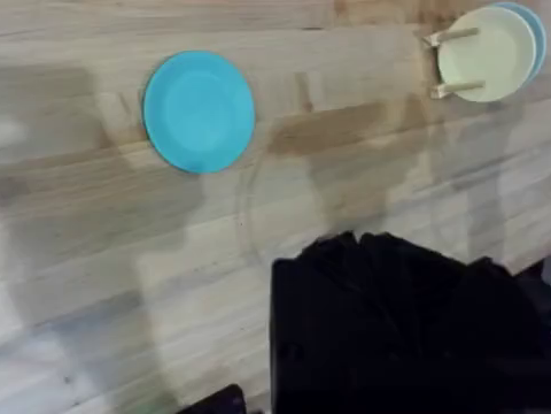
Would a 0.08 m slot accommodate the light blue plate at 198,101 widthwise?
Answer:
Nope.
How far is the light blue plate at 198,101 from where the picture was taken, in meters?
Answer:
About 0.405 m.
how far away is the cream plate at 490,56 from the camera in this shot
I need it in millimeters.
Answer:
About 522 mm.
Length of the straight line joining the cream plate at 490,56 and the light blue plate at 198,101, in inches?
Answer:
About 14.8 in.
